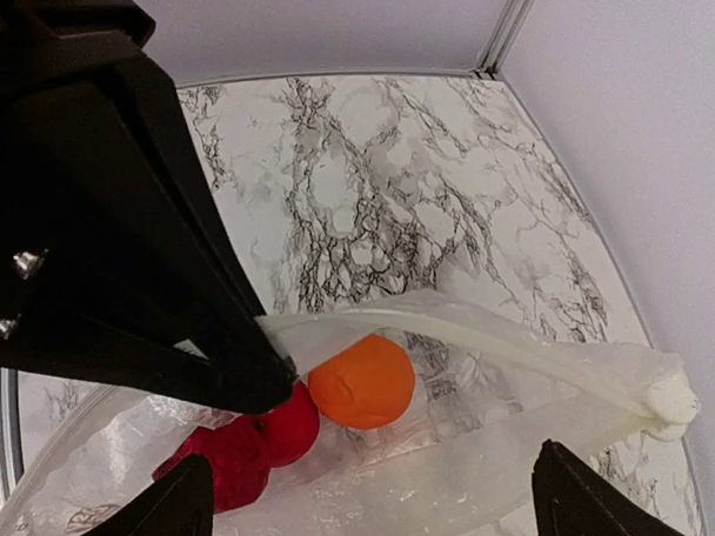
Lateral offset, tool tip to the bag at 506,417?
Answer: 132 mm to the right
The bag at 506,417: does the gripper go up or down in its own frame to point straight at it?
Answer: Down
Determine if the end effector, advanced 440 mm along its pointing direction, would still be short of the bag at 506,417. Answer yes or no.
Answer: No
